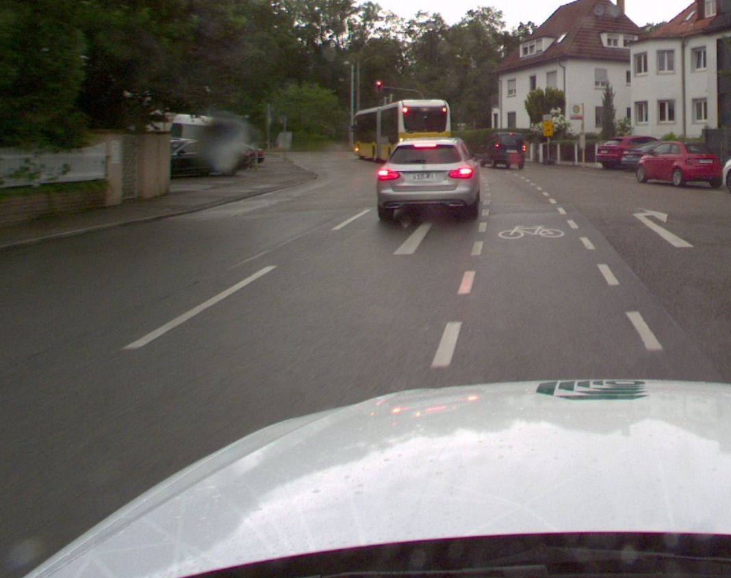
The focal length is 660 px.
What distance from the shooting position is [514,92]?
54.3 metres

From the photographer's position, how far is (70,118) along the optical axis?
15.9 meters

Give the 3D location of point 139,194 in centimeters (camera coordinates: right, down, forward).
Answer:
(-545, -257, 1966)

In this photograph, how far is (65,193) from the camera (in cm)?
1684

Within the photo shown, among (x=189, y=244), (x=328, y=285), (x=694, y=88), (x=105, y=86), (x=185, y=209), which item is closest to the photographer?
(x=328, y=285)

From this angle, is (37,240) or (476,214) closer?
(476,214)

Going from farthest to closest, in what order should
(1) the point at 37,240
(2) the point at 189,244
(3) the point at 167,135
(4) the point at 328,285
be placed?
(3) the point at 167,135 > (1) the point at 37,240 > (2) the point at 189,244 > (4) the point at 328,285

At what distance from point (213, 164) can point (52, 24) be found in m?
14.6

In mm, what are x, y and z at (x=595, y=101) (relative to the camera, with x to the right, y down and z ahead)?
(16644, -13284, 46227)

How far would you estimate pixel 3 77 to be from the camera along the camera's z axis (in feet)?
45.2

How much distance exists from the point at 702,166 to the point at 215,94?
14.3m

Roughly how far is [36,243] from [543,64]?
43.5 m

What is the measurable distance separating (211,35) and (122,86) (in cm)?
303

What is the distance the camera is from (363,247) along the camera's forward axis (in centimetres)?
894

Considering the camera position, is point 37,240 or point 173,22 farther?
point 173,22

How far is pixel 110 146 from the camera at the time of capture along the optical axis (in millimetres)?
17904

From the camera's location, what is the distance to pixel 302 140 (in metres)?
75.5

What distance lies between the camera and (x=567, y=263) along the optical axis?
7.10 metres

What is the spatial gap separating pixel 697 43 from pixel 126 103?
30.0m

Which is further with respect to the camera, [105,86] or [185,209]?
[105,86]

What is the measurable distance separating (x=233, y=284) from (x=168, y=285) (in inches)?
23.7

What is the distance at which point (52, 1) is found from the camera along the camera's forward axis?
1437cm

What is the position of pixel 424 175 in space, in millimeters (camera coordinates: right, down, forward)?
(947, -1775, 11105)
